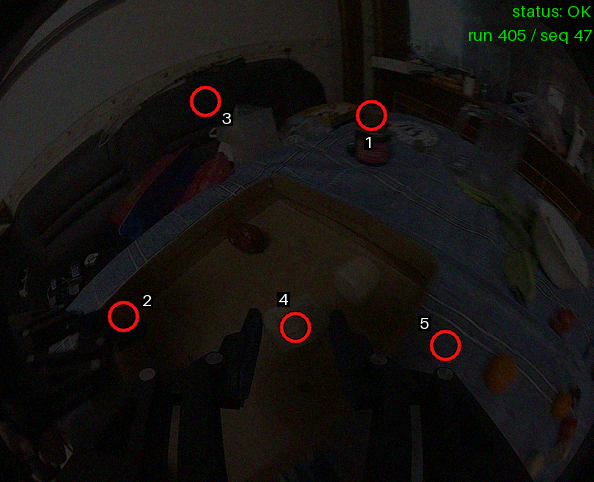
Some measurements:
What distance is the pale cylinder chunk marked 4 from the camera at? About 4.3 in from the camera.
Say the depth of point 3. Point 3 sits about 30.8 in away.
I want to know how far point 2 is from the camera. 5.8 in from the camera.
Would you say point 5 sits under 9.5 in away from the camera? yes
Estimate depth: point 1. Close to 10.1 in.
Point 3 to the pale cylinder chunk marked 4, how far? Estimated: 41.6 in.
